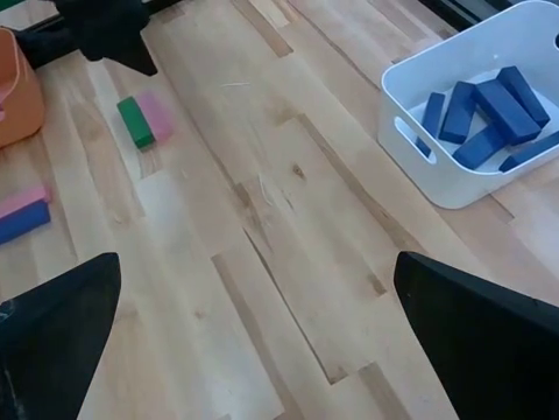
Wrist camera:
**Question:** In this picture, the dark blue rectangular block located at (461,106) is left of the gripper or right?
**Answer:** Right.

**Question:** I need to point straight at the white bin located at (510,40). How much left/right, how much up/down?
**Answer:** Right: 28.2 cm, then up: 8.1 cm.

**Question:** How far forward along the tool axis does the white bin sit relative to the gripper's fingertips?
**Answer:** 33.3 cm.

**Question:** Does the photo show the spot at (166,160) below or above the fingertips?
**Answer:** Above.

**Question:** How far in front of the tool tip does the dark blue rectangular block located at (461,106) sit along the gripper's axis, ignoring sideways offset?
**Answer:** 31.6 cm.

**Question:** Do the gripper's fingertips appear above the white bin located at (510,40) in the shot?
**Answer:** No.

